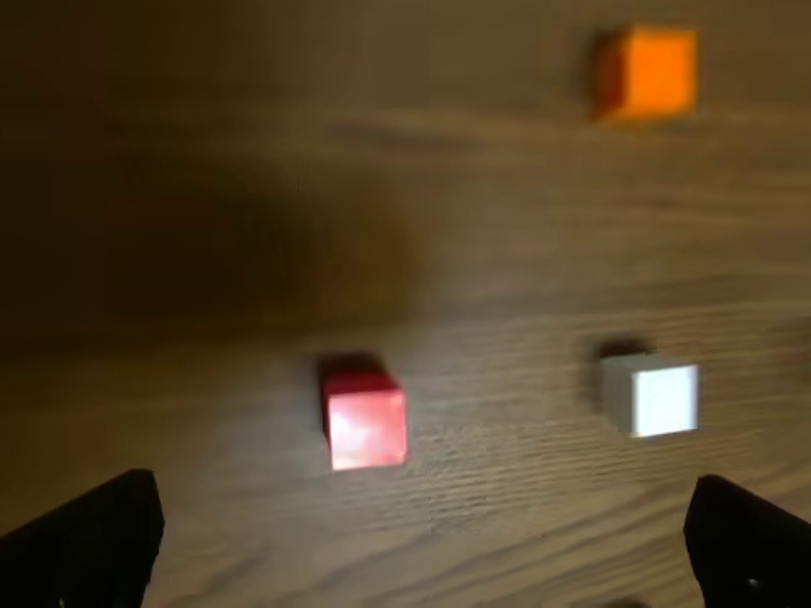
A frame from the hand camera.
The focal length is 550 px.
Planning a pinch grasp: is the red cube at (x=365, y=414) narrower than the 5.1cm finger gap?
yes
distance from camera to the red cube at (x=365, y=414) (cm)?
Somewhere near 17.9cm.
